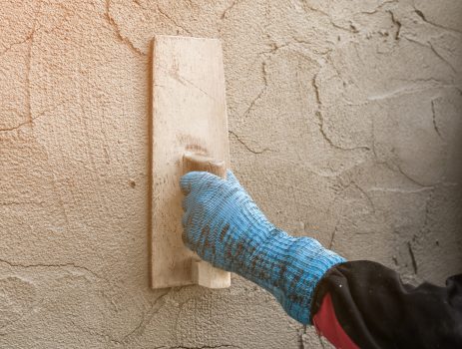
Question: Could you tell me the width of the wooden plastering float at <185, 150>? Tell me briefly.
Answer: Maybe 9.4 centimetres.

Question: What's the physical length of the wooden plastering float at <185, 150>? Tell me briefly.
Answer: 30.6 centimetres or so.

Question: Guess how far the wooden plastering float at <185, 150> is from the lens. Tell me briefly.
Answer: About 114.1 centimetres.

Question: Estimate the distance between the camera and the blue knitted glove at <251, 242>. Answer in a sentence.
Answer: It's about 105.5 centimetres away.

